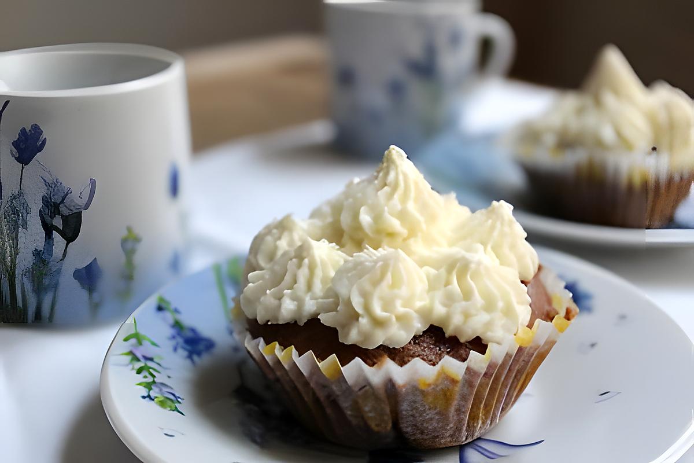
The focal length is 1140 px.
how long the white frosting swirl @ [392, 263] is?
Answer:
Estimated 62 mm.
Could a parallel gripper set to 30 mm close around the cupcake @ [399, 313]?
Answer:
No.
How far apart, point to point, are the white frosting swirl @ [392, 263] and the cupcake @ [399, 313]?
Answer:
It's about 11 mm.
